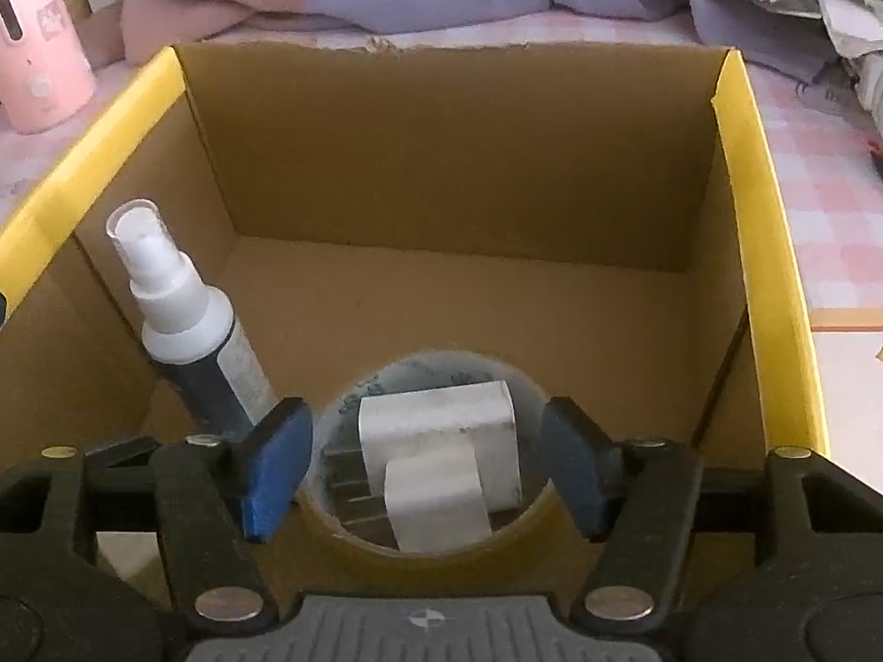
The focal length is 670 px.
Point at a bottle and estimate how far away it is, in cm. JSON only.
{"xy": [190, 334], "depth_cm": 20.5}
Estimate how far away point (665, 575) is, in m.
0.060
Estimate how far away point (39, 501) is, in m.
0.076
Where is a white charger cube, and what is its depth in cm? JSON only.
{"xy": [437, 509], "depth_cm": 18.7}
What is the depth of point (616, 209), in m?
0.283
